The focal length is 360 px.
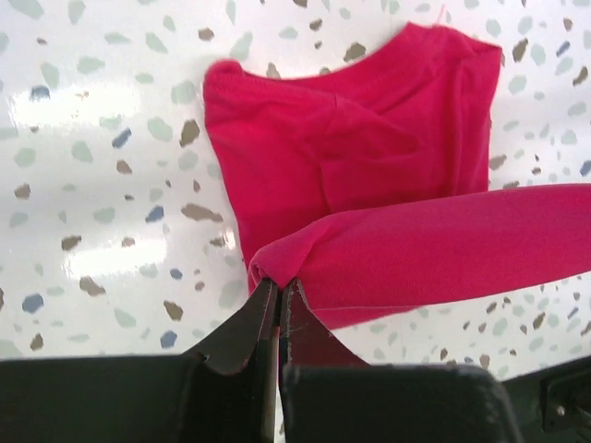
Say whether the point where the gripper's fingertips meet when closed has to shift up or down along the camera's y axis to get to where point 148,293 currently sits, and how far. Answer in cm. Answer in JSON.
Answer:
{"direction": "down", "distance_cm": 3.0}

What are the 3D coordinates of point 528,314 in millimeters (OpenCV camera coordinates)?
(241, 95, 378)

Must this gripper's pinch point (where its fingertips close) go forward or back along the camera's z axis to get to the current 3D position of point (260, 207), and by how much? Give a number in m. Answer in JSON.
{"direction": "forward", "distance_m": 0.125}

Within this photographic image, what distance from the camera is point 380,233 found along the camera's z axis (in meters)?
0.154

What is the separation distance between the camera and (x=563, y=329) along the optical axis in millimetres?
396

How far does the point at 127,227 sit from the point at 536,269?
257 millimetres

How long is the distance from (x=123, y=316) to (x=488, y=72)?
13.80 inches

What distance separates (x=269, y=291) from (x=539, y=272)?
0.130 metres

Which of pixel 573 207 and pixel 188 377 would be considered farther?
pixel 573 207

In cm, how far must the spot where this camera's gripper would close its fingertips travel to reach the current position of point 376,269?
4.2

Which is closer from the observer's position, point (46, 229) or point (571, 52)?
point (46, 229)

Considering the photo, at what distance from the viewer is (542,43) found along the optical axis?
31.1 centimetres

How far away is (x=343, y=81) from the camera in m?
0.272

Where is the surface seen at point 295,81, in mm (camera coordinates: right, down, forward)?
(-4, -106, 266)

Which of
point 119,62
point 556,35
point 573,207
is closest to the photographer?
point 573,207

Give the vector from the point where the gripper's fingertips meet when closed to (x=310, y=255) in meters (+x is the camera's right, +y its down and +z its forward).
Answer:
(0.012, -0.012, 0.003)

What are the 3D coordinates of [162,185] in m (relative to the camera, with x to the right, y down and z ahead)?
(-0.102, -0.028, 0.263)

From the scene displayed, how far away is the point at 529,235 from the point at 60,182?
11.22 inches

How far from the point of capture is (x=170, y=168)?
0.859ft

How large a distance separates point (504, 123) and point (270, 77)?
0.214 metres

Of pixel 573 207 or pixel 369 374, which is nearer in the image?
pixel 369 374

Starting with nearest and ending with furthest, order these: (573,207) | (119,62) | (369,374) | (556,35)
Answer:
(369,374), (573,207), (119,62), (556,35)

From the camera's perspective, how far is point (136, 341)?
28.4 cm

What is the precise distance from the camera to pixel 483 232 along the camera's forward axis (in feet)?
0.519

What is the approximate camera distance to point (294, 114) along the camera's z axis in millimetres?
260

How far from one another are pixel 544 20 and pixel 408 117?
0.155 m

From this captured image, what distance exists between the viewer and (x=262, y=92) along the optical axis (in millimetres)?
251
